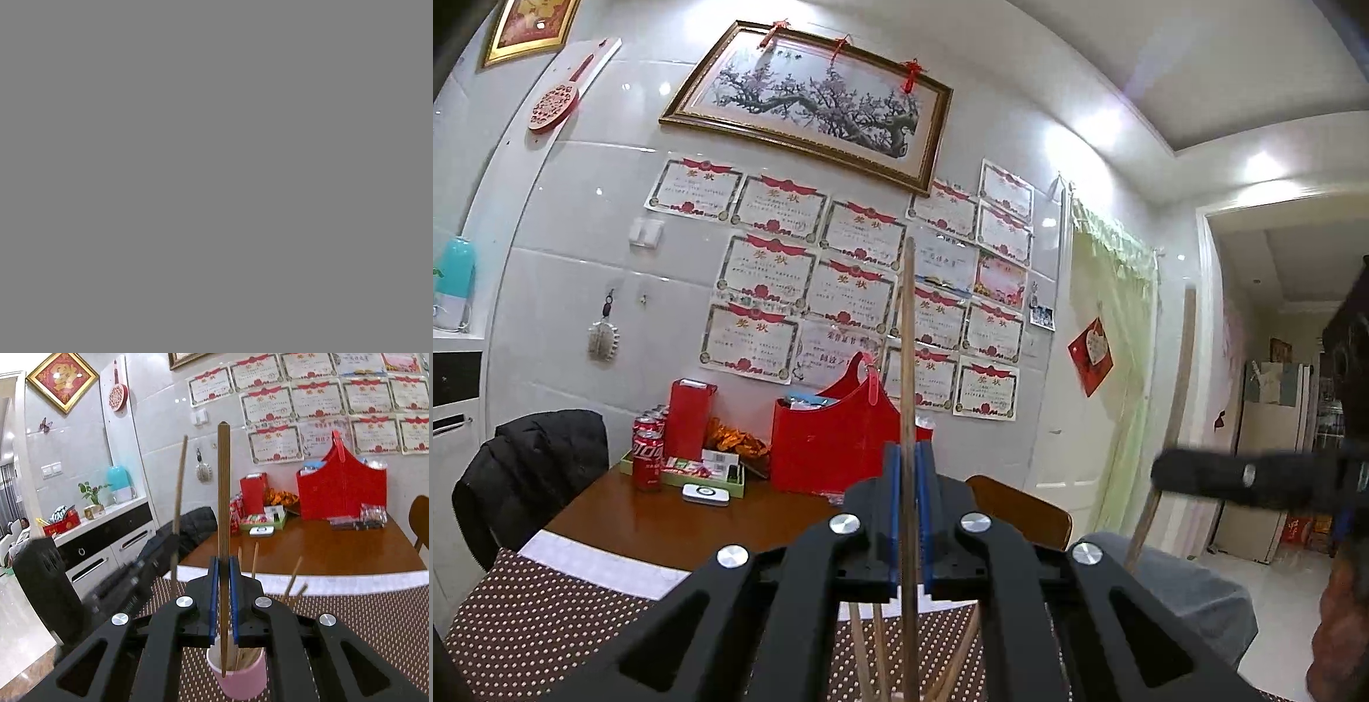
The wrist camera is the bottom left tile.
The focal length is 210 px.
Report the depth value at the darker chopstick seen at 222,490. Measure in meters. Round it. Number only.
0.11
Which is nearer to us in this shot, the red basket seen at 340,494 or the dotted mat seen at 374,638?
dotted mat
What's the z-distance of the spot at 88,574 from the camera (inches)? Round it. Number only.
42
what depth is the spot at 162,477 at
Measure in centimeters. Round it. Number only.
139
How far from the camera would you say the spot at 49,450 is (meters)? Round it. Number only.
1.04
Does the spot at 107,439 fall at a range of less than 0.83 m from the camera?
no
